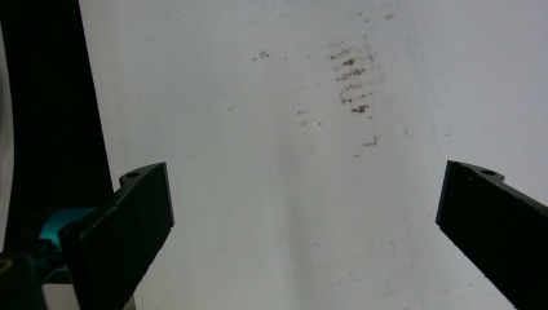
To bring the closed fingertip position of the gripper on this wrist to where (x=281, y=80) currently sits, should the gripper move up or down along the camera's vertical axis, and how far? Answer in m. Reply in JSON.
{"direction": "up", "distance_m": 0.076}

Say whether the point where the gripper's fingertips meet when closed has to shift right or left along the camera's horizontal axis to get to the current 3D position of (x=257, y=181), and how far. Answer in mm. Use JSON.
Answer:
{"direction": "left", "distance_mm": 23}

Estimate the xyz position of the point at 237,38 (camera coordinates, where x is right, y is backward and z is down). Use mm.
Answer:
(-34, -265, -110)

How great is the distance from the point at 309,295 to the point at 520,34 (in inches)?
12.36

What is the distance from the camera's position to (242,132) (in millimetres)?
259

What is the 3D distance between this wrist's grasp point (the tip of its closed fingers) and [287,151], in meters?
0.146

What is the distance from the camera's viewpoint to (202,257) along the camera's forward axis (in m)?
0.250

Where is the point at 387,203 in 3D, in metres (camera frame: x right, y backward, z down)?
(0.103, -0.254, 0.044)

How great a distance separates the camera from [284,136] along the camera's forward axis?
259mm

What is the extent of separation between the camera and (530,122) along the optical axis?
26.0cm

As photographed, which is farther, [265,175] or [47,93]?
[47,93]

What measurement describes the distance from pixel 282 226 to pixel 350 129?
0.108 meters

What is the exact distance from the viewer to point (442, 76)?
0.861ft

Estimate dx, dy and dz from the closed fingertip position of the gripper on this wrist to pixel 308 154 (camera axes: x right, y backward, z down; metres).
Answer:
(0.023, -0.145, -0.007)

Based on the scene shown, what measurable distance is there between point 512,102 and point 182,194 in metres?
0.318

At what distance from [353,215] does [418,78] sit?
0.142 metres

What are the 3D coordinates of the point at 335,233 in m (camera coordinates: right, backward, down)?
(0.056, -0.252, 0.071)

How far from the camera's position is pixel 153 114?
0.261 m

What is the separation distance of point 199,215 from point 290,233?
0.083m

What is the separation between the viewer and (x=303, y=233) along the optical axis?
0.252 meters

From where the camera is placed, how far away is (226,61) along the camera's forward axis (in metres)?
0.264

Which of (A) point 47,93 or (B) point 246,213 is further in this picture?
(A) point 47,93

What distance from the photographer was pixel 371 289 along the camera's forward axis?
0.248m

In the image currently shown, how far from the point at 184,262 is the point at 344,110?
0.658 feet
